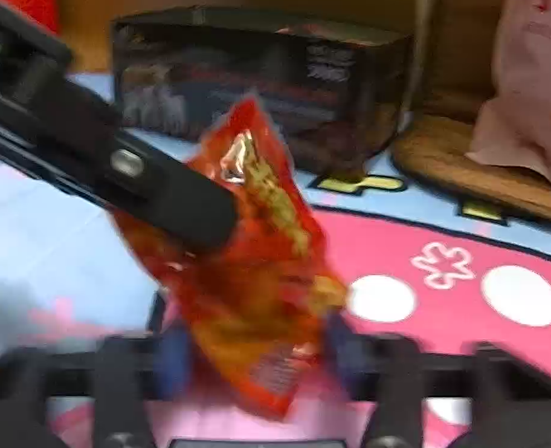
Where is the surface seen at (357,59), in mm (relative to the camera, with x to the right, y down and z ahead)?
(45, -90, 233)

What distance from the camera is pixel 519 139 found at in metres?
0.277

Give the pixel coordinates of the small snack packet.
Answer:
(257, 257)

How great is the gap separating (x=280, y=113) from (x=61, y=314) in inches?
6.76

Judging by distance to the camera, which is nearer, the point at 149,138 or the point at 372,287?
the point at 372,287

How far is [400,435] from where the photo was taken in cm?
6.1

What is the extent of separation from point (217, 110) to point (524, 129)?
8.30 inches

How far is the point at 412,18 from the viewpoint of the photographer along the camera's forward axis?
344mm

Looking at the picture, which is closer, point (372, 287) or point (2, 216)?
point (372, 287)

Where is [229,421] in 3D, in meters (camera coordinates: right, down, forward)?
(-0.014, 0.063, 0.133)

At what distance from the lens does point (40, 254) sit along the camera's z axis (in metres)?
0.198

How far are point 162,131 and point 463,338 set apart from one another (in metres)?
0.248

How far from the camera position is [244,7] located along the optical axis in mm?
390

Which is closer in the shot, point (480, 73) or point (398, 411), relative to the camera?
point (398, 411)

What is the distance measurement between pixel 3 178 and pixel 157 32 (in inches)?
5.67

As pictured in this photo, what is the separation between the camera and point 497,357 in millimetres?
84

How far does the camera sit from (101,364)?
80mm

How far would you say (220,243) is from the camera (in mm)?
105
